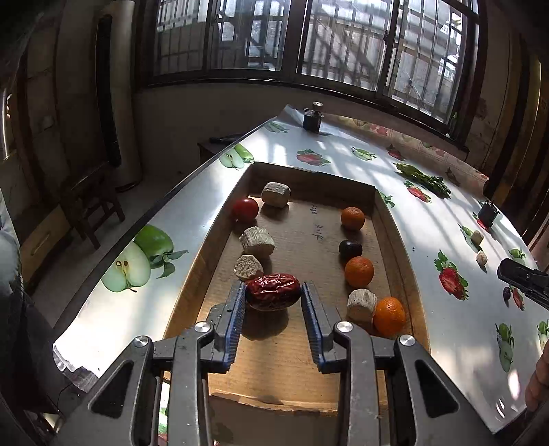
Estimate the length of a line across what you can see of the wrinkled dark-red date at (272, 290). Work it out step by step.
True span ≈ 2.2 cm
Opposite edges: (270, 274), (276, 310)
Span in pixels = sqrt((276 - 270)^2 + (310 - 274)^2) = 36 px
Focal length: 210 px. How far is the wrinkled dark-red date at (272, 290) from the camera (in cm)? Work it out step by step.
Depth = focal length * true span / span in pixels = 210 * 2.2 / 36 = 12.8 cm
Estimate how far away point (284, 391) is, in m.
0.13
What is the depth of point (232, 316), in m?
0.08
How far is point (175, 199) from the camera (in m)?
0.24
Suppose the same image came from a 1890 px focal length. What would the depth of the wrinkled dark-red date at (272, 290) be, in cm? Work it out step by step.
Depth = focal length * true span / span in pixels = 1890 * 2.2 / 36 = 115.5 cm
